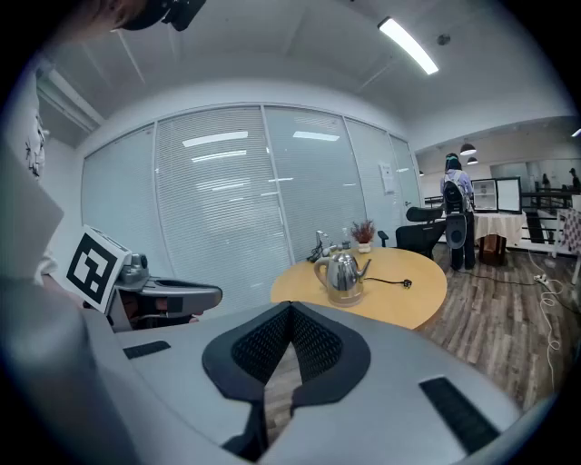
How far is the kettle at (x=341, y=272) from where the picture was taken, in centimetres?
50 centimetres

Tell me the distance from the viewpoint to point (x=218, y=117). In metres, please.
0.96 metres

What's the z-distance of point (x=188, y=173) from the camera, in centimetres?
93 centimetres

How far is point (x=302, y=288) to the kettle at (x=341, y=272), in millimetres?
296 millimetres

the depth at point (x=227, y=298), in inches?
43 inches

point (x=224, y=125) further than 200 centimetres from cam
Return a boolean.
false

